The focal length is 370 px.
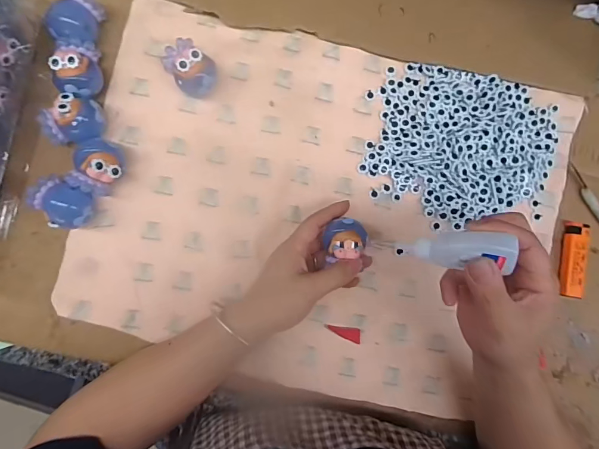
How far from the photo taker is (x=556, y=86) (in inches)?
15.71

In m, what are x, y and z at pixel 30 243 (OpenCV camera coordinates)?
(-0.255, 0.018, 0.340)

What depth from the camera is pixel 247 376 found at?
0.35m

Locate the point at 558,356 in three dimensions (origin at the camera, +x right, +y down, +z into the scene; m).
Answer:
(0.276, 0.142, 0.396)

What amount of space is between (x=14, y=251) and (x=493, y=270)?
40.5 centimetres

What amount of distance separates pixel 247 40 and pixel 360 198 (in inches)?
7.85

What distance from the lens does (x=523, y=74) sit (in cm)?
40.0

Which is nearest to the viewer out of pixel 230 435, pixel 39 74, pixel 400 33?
pixel 230 435

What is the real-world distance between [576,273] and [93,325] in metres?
0.49

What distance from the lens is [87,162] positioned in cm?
31.8

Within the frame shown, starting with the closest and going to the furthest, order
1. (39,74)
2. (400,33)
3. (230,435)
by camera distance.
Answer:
(230,435) < (39,74) < (400,33)

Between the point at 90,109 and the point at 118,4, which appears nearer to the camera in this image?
the point at 90,109

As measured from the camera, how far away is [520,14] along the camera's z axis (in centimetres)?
39.6

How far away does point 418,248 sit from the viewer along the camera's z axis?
10.30 inches

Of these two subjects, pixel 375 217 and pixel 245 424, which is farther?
pixel 375 217

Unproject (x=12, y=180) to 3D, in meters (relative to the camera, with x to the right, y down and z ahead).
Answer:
(-0.270, -0.042, 0.336)

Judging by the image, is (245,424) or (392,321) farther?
(392,321)

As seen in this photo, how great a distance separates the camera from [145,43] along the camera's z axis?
1.185 ft

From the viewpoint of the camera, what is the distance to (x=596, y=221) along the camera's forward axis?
40.5 cm

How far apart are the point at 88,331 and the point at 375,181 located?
0.32 meters

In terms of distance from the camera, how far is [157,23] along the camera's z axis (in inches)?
14.31

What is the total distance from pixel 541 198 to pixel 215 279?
0.35m

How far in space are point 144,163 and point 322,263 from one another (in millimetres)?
203
